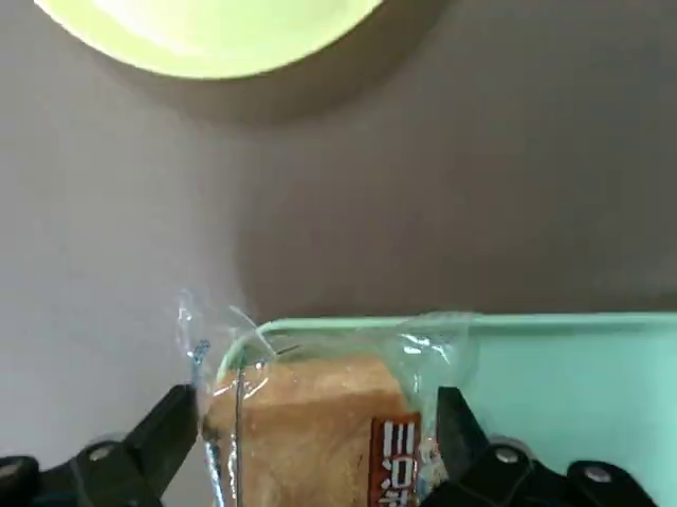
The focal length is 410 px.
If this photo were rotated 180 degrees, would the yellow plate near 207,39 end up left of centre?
No

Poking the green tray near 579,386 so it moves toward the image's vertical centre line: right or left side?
Right

